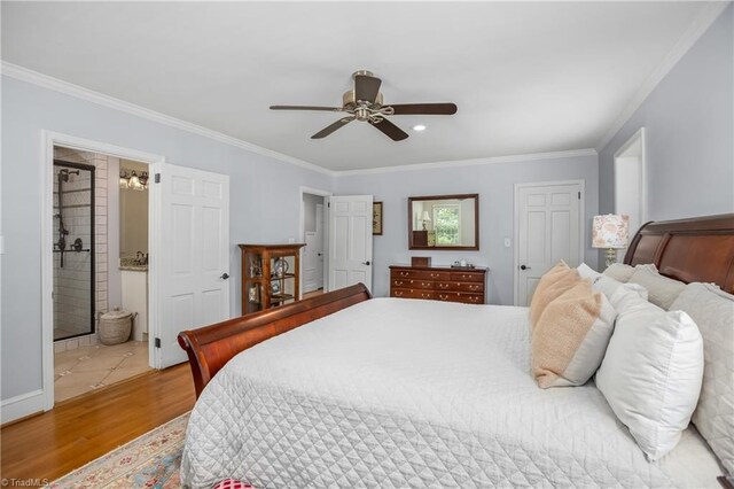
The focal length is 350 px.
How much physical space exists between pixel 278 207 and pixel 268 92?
226cm

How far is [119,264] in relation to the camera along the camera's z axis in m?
4.46

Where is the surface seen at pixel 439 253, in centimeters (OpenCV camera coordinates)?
(111, 13, 540)

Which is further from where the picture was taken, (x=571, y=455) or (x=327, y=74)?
(x=327, y=74)

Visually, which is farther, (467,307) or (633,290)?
(467,307)

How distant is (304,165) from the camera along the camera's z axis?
17.5 feet

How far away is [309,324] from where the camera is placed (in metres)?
2.16

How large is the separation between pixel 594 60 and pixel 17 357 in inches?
172

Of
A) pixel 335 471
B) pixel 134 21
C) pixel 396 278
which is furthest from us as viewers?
pixel 396 278

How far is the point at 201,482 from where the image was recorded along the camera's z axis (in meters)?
1.48

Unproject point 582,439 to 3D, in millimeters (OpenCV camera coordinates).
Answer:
(640, 579, 1054)

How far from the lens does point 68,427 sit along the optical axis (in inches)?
92.2

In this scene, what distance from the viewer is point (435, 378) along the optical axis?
138 centimetres

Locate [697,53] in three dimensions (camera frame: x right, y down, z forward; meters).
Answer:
(1.81, -1.05, 1.94)

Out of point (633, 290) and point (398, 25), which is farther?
point (398, 25)

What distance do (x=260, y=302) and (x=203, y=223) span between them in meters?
1.17

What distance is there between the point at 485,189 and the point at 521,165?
559mm

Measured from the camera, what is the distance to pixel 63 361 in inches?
140

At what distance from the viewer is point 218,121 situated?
3.49 meters

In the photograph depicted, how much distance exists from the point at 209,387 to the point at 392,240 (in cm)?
436

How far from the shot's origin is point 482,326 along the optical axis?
218cm

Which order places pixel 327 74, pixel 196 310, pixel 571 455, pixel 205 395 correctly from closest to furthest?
pixel 571 455 → pixel 205 395 → pixel 327 74 → pixel 196 310

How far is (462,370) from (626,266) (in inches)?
57.8
